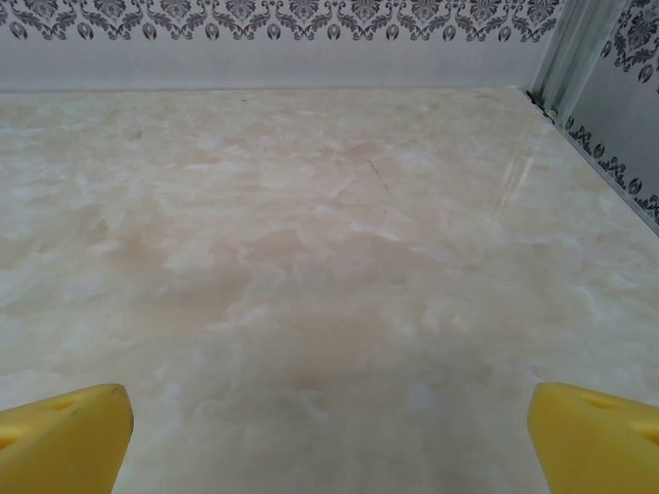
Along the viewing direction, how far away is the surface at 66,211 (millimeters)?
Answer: 265
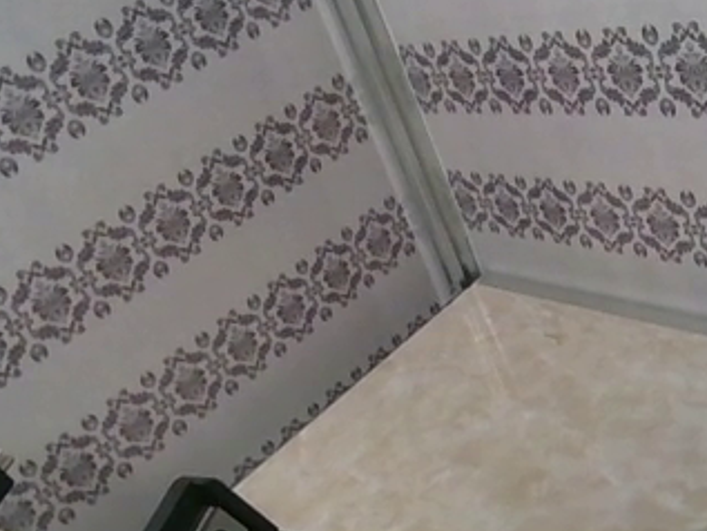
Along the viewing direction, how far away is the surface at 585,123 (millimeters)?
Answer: 707
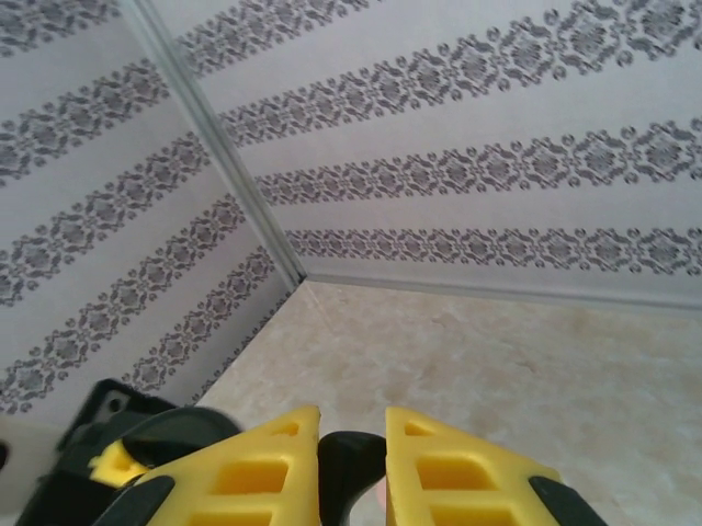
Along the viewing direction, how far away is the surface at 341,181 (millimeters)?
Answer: 743
